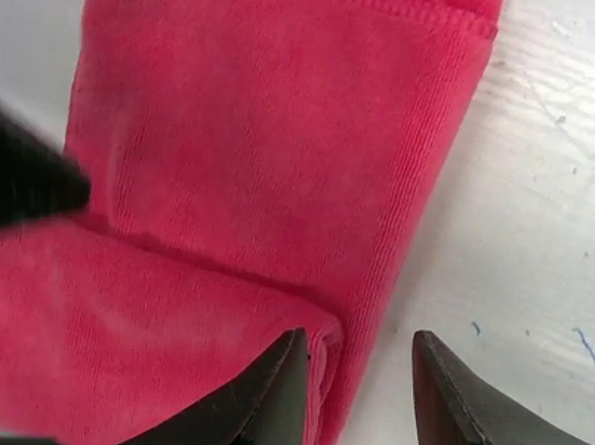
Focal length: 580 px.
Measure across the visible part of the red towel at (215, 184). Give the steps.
Real size ≈ 13.3 cm
Edge pixels: (69, 126), (403, 258)
Apparent size = √((403 - 69)² + (258 - 126)²) = 359 px
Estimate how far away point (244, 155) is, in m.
0.206
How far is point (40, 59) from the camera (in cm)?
22.6
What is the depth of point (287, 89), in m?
0.197
